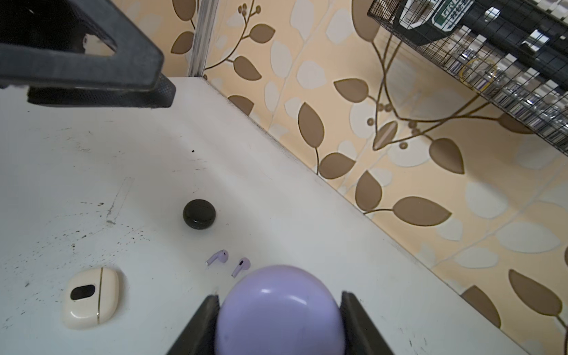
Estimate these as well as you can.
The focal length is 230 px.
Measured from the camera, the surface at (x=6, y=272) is 226 millimetres away.
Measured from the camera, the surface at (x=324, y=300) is 86 millimetres away.
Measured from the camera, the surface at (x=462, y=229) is 522 millimetres away.
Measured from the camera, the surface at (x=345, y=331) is 86 millimetres away.
